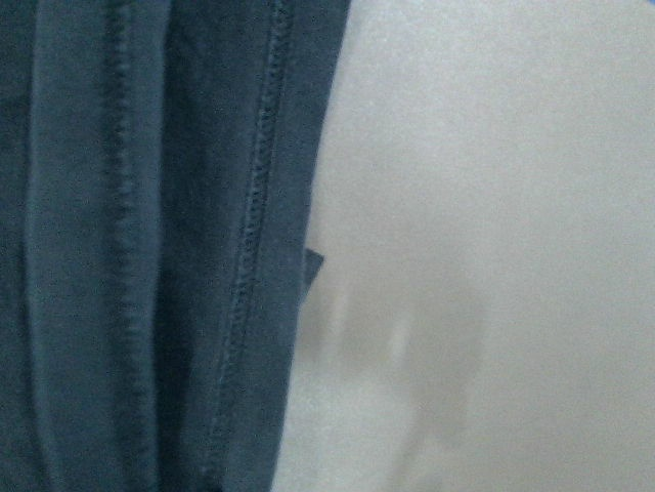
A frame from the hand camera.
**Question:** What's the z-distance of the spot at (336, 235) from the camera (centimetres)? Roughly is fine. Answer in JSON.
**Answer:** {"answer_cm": 15}

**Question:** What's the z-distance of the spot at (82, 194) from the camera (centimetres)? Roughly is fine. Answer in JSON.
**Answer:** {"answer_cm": 12}

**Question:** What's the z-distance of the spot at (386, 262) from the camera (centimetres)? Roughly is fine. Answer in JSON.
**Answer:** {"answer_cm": 15}

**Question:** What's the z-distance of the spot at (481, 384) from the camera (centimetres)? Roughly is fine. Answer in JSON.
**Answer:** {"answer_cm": 17}

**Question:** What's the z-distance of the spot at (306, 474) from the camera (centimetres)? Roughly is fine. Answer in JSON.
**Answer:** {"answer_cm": 16}

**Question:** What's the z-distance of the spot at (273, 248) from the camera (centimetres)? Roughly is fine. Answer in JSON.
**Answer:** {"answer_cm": 13}

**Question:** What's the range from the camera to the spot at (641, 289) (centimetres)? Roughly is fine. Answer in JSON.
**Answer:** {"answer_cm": 18}

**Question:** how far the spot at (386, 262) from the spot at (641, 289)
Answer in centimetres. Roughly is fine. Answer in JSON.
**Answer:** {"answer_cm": 10}

